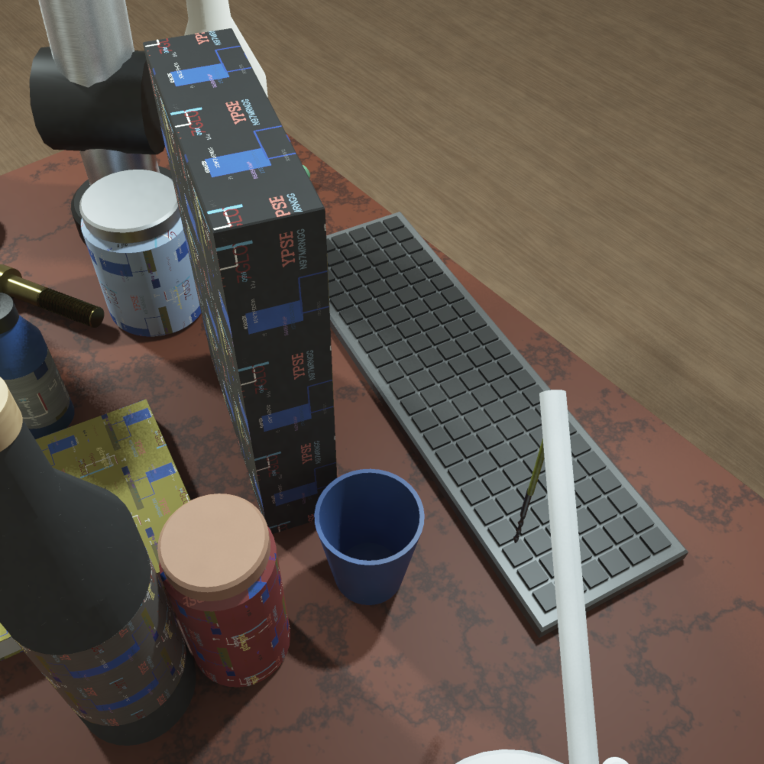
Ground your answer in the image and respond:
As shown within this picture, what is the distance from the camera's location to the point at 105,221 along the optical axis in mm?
644

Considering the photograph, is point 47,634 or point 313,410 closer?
point 47,634

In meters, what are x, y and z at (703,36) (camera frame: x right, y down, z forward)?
(1.038, -1.117, 2.639)

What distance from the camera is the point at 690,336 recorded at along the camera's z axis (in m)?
1.789

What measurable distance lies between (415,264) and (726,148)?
180.3 cm

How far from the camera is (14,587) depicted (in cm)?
36.0

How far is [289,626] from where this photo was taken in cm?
54.7

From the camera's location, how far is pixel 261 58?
2.503m

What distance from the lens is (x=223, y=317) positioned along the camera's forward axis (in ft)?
1.515

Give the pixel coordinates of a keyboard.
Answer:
[482, 420]

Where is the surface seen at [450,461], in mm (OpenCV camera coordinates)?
(53, 62, 633)

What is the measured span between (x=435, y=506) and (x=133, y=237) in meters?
0.317

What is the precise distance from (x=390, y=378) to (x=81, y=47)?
1.207 feet

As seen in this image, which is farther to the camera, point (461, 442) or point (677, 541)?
point (461, 442)

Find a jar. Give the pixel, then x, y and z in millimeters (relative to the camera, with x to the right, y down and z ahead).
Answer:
[140, 252], at (-193, -103, 653)

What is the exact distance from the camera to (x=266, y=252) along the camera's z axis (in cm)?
40.5

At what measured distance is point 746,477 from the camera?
5.108 ft

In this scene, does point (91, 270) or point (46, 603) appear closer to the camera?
point (46, 603)

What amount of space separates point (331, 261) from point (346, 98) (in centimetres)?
174.1
